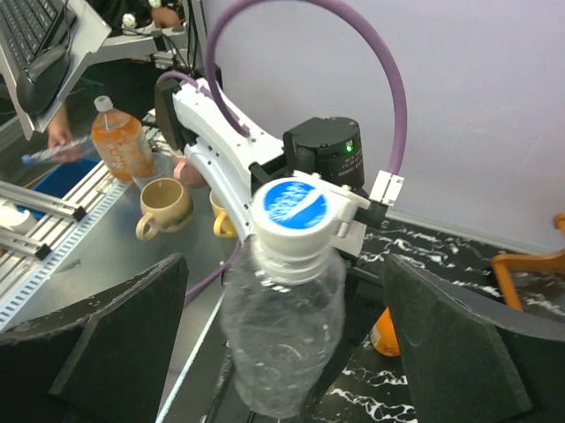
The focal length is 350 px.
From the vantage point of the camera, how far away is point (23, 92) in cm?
46.6

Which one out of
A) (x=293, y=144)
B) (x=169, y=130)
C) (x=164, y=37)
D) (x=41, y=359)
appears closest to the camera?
(x=41, y=359)

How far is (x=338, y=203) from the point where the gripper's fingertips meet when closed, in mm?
59

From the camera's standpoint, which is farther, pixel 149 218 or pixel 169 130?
pixel 149 218

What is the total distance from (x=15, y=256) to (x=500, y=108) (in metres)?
0.958

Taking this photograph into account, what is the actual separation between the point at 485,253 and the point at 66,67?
0.793 metres

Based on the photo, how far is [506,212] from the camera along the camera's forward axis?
0.712 meters

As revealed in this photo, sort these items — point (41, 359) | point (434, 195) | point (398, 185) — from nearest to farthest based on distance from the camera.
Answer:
point (41, 359) → point (398, 185) → point (434, 195)

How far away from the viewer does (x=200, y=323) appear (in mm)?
609

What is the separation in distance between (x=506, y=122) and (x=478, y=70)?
0.110 metres

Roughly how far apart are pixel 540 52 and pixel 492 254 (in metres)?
0.378

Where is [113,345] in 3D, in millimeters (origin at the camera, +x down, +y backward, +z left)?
(33, -85, 43)

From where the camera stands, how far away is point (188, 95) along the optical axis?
1.483ft

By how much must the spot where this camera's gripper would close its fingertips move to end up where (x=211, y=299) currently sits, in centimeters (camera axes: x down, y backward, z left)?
(13.6, -48.9, 13.6)

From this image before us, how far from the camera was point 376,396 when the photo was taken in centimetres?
53.4

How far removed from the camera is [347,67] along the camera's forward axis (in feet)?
2.015

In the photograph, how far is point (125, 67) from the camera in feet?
5.492

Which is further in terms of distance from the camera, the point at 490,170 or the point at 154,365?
the point at 490,170

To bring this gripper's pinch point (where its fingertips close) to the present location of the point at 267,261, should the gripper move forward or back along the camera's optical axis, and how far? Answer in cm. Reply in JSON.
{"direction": "back", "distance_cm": 1.9}

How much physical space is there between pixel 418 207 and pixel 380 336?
361 mm

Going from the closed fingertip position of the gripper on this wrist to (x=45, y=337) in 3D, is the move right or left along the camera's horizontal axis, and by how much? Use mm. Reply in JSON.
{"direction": "left", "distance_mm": 42}

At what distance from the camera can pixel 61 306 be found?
2.068ft

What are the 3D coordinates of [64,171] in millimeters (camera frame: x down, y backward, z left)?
(-174, -1358, 881)

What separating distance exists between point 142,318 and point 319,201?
6.7 centimetres

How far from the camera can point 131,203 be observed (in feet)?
2.588

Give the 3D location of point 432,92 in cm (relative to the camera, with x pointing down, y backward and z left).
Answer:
(-21.2, -59.1, -25.1)

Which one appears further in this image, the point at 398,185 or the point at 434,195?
the point at 434,195
